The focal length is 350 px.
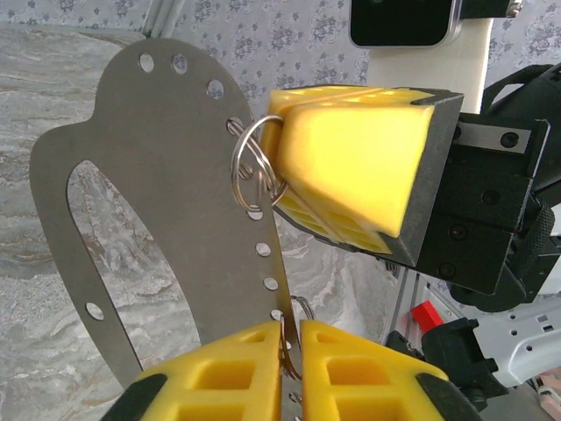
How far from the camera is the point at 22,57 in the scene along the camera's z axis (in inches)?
18.22

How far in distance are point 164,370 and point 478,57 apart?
15.6 centimetres

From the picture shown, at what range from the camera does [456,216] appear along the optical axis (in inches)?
5.05

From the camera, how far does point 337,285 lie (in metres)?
0.54

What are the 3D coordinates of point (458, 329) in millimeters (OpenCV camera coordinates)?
(198, 134, 387)

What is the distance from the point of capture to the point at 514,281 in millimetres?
219

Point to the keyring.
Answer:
(235,167)

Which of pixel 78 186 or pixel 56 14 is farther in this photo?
pixel 56 14

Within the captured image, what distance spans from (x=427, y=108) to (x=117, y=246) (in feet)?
1.20

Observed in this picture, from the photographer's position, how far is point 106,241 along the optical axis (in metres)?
0.37

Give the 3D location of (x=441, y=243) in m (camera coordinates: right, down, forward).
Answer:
(0.060, 0.012, 0.131)

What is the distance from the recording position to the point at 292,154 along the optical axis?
7.8 centimetres

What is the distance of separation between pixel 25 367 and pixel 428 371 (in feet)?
1.03

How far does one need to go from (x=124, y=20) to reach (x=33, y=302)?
60.7 centimetres

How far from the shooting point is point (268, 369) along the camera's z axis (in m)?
0.07

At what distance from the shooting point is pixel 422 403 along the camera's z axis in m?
0.06

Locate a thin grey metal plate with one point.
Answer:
(175, 219)

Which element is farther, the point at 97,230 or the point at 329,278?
the point at 329,278

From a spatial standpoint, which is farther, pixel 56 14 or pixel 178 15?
pixel 178 15
